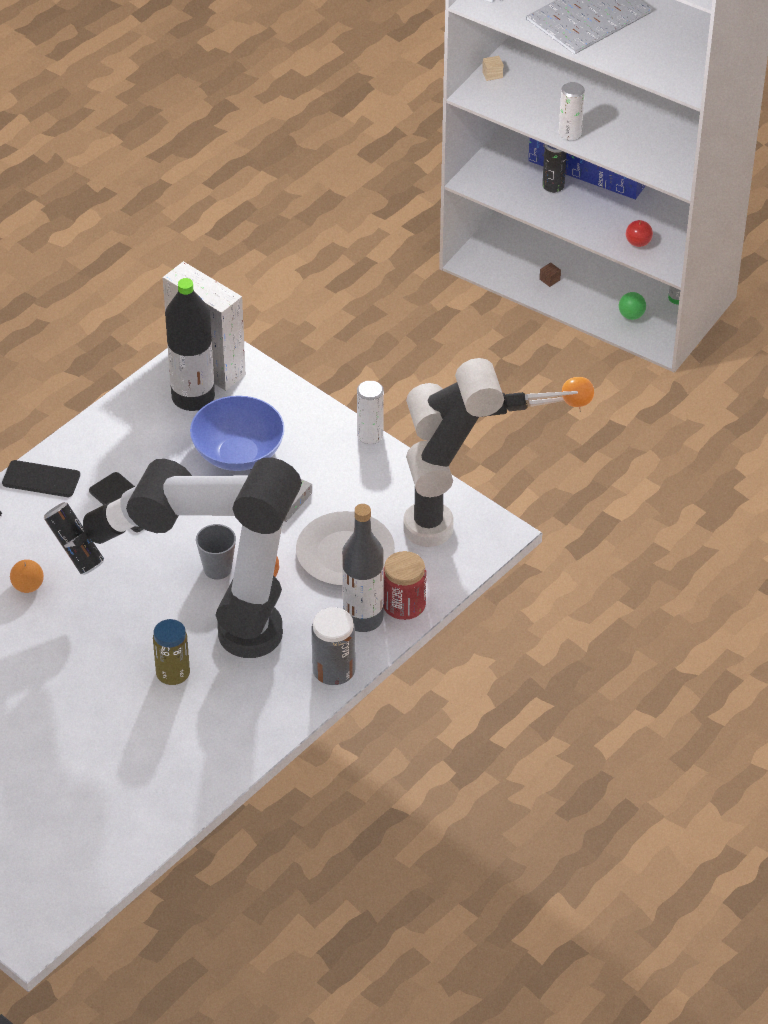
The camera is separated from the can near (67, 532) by 5.22 metres.
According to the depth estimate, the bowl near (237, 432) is 5.61 metres from the camera.
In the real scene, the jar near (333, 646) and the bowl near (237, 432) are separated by 0.68 metres, point to point.
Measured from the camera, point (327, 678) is 5.17 metres away.
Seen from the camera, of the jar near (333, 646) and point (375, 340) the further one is point (375, 340).
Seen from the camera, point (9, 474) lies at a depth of 5.53 metres.
